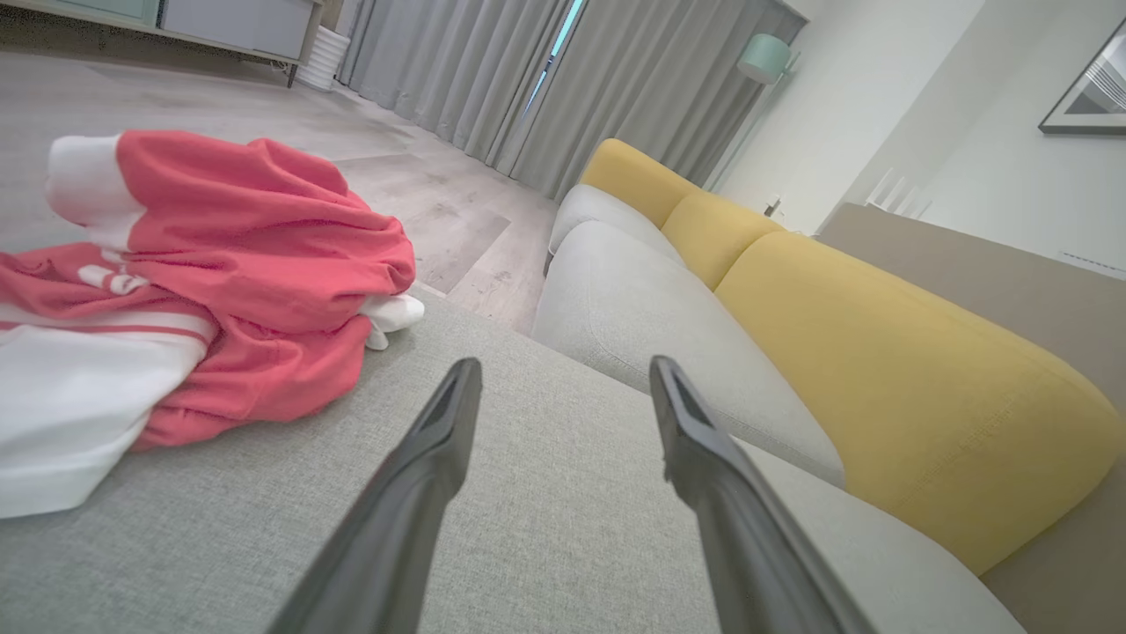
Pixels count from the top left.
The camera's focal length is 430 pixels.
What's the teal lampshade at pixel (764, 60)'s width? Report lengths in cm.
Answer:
28.5 cm.
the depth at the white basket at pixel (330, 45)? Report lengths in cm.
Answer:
254.1 cm.
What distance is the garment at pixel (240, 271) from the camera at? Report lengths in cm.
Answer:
19.6 cm.
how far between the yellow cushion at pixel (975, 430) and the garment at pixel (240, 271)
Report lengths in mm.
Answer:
945 mm.
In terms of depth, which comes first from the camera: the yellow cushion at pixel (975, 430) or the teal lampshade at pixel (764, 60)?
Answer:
The yellow cushion.
